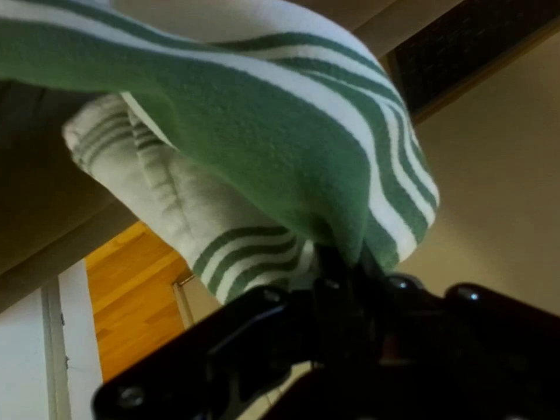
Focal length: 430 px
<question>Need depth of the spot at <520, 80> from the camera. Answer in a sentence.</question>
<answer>The camera sees the spot at <520, 80> at a depth of 1650 millimeters.</answer>
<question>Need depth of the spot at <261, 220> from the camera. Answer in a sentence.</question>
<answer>The camera sees the spot at <261, 220> at a depth of 172 millimeters.</answer>
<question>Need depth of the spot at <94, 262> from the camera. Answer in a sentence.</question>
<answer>The camera sees the spot at <94, 262> at a depth of 1636 millimeters.</answer>
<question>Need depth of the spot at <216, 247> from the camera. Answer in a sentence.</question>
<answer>The camera sees the spot at <216, 247> at a depth of 174 millimeters.</answer>
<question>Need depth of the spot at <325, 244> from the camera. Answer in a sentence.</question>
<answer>The camera sees the spot at <325, 244> at a depth of 156 millimeters.</answer>
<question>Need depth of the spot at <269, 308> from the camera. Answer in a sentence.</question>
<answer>The camera sees the spot at <269, 308> at a depth of 114 millimeters.</answer>
